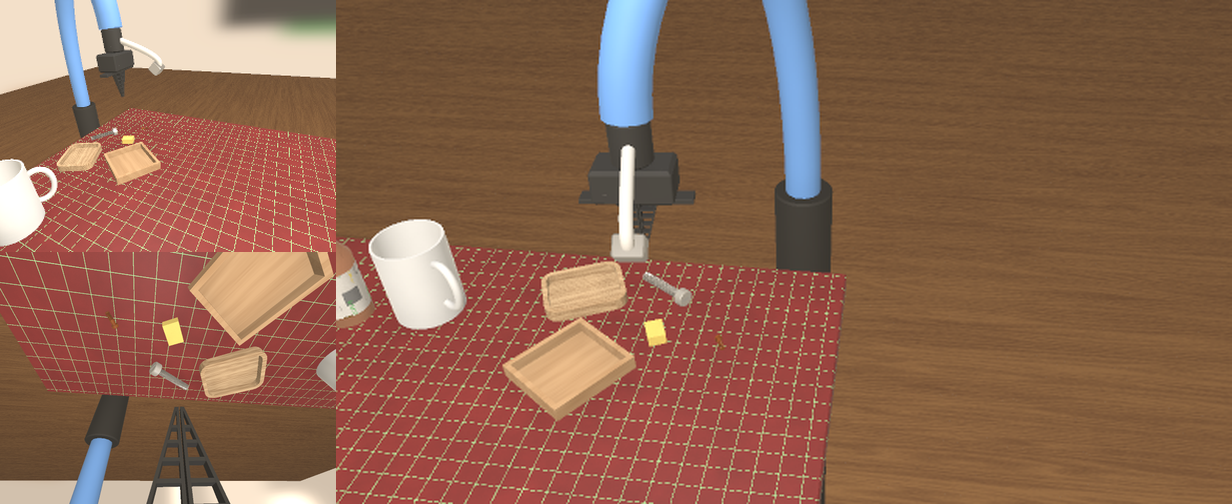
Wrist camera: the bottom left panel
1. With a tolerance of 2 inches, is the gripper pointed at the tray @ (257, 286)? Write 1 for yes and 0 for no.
0
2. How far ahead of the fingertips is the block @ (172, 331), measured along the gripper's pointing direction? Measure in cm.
Approximately 12.4 centimetres
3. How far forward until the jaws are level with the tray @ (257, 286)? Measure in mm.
Approximately 138 millimetres
